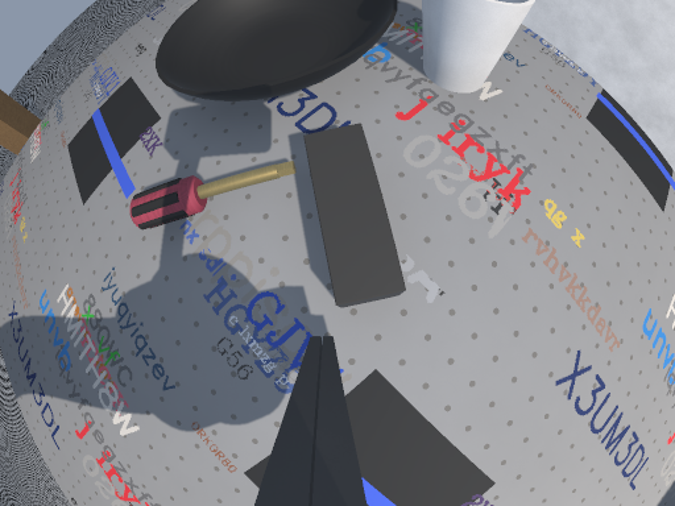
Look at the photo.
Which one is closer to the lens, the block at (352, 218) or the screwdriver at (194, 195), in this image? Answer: block
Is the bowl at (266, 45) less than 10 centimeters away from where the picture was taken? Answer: No.
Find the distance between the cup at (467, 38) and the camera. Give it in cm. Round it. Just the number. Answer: 13
